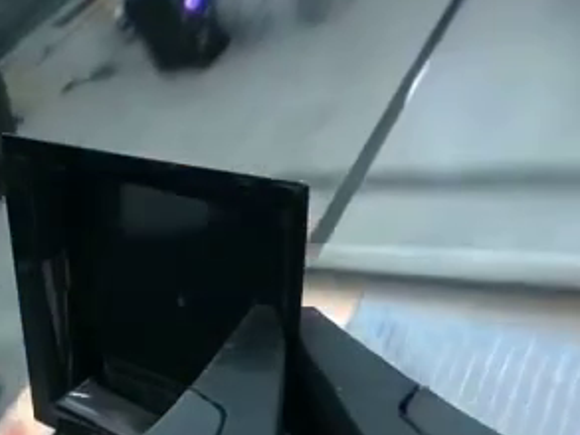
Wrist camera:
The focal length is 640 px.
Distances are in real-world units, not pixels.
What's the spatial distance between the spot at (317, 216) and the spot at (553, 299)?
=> Around 168.6 centimetres, point to point.
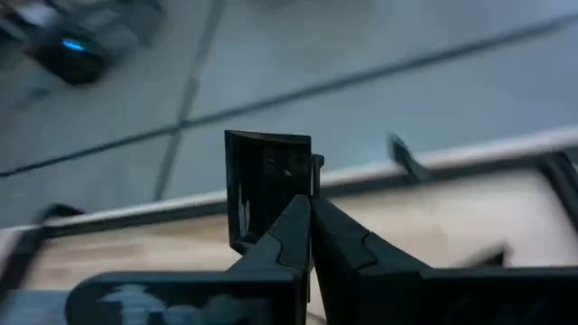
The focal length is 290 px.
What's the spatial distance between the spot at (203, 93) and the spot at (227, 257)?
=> Around 198.0 centimetres, point to point.
